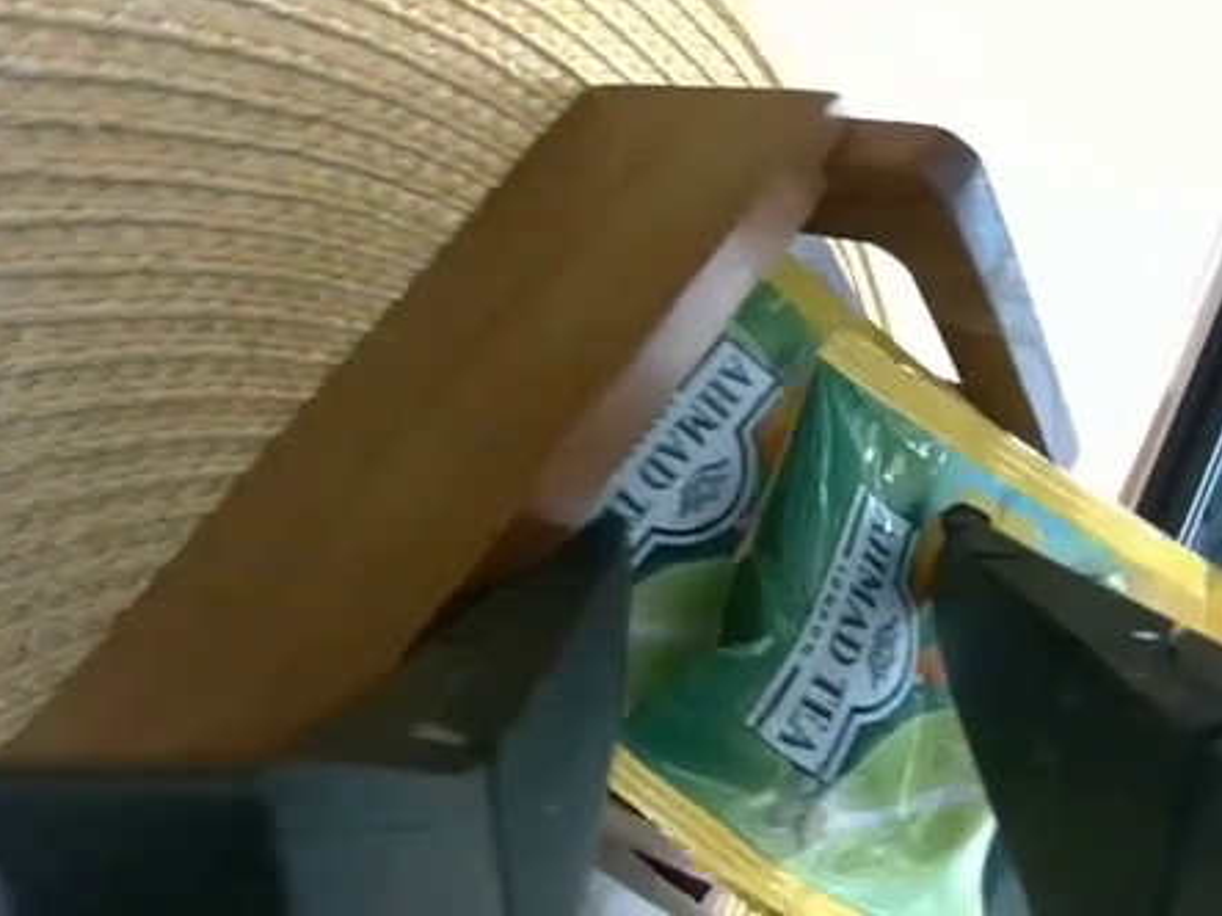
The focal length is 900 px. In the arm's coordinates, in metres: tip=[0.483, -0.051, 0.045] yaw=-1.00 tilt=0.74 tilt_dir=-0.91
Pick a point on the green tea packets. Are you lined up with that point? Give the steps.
Green tea packets: pixel (842, 611)
Going straight down, the gripper lands at: (800, 566)
Offset right in the picture ≈ 0.003 m
Offset up in the picture ≈ -0.005 m
Picture right, in the arm's axes = (cos(yaw), sin(yaw)) = (cos(-1.00), sin(-1.00)) = (0.540, -0.841)
Picture up, in the arm's axes = (-sin(yaw), cos(yaw)) = (0.841, 0.540)
Move = offset right · picture right + offset up · picture up = 0.003 · (0.540, -0.841) + (-0.005) · (0.841, 0.540) = (-0.003, -0.005) m
Goal = tip + move = (0.483, -0.051) + (-0.003, -0.005) = (0.480, -0.056) m
Length of the move = √((-0.003)² + (-0.005)²) = 0.006 m
Lined up (within 0.02 m)? 0.006 < 0.02, so yes
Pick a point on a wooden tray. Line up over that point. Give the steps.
Wooden tray: pixel (622, 337)
Going straight down, the gripper lands at: (800, 566)
Offset right in the picture ≈ -0.020 m
Offset up in the picture ≈ 0.030 m
Picture right, in the arm's axes = (cos(yaw), sin(yaw)) = (cos(-1.00), sin(-1.00)) = (0.540, -0.841)
Picture up, in the arm's axes = (-sin(yaw), cos(yaw)) = (0.841, 0.540)
Move = offset right · picture right + offset up · picture up = -0.020 · (0.540, -0.841) + 0.030 · (0.841, 0.540) = (0.014, 0.033) m
Goal = tip + move = (0.483, -0.051) + (0.014, 0.033) = (0.497, -0.018) m
Length of the move = √(0.014² + 0.033²) = 0.036 m
Lined up already (within 0.02 m)? 0.036 ≥ 0.02, so no
